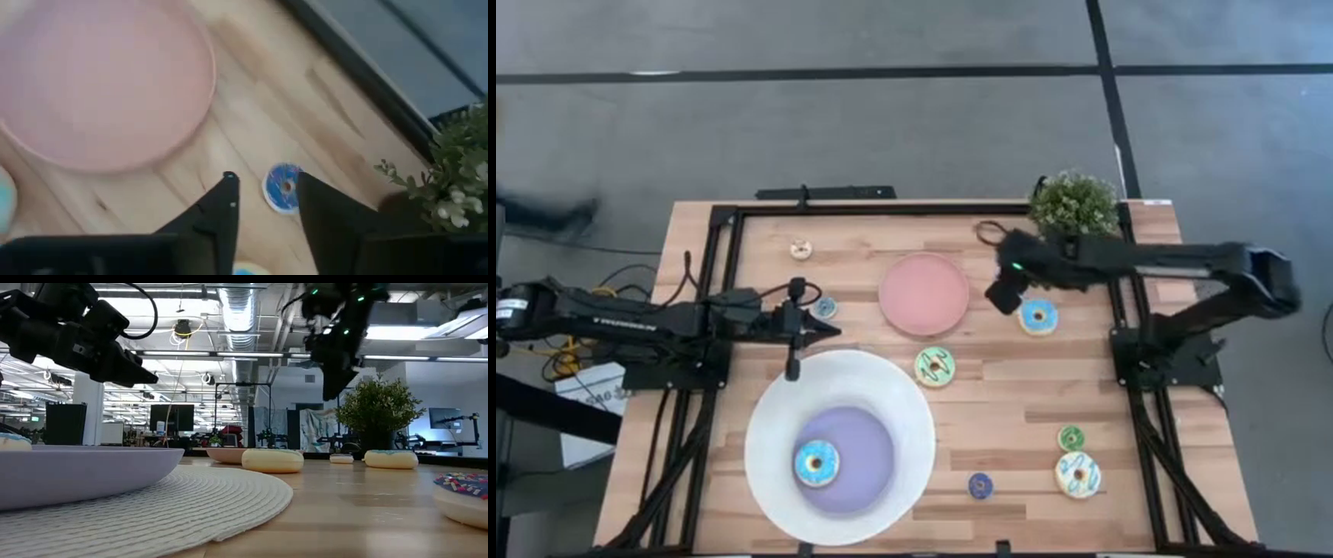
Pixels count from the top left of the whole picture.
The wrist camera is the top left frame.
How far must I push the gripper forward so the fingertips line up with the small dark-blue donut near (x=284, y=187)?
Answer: 4.8 inches
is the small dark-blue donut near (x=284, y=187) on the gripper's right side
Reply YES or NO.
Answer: YES
